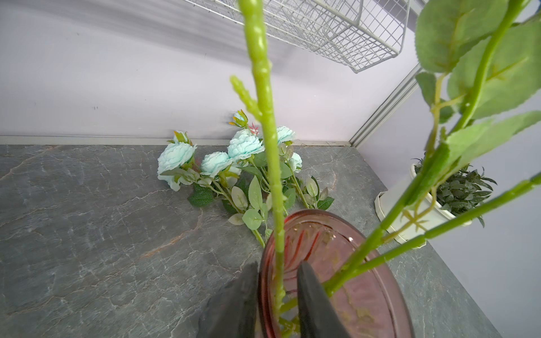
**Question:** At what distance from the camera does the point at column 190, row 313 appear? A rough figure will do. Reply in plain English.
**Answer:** Close to 24 cm.

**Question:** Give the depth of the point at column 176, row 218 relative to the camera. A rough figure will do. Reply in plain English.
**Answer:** Depth: 30 cm.

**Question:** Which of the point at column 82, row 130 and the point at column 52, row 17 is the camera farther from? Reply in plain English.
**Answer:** I think the point at column 82, row 130.

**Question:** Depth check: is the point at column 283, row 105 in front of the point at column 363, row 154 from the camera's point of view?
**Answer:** yes

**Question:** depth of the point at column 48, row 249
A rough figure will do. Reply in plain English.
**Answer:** About 22 cm from the camera.

